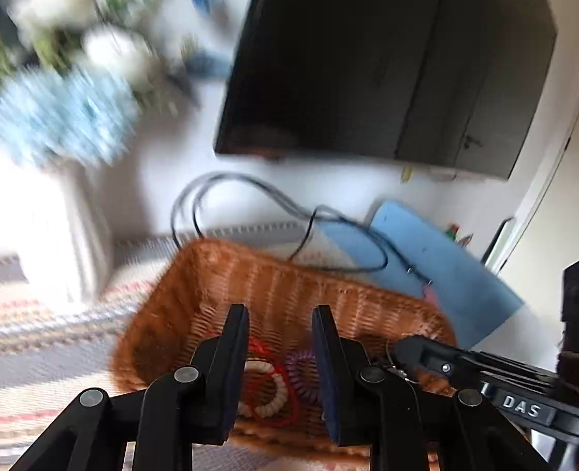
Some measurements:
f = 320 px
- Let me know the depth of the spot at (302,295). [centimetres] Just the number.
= 32.8
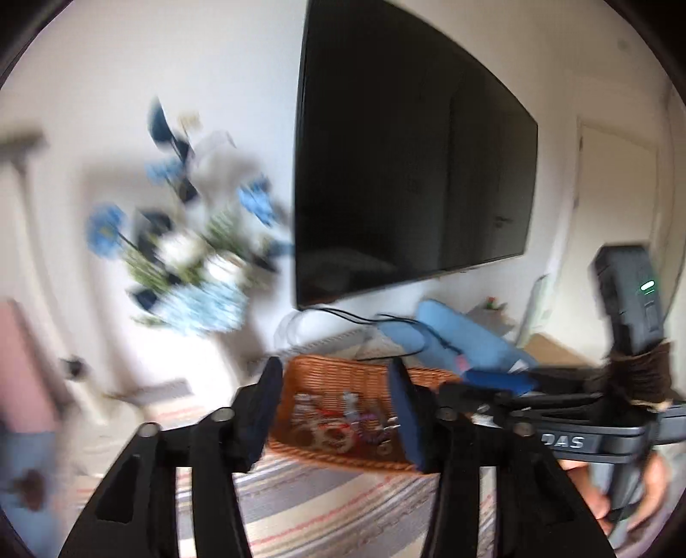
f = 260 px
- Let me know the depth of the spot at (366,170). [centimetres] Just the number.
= 36.0
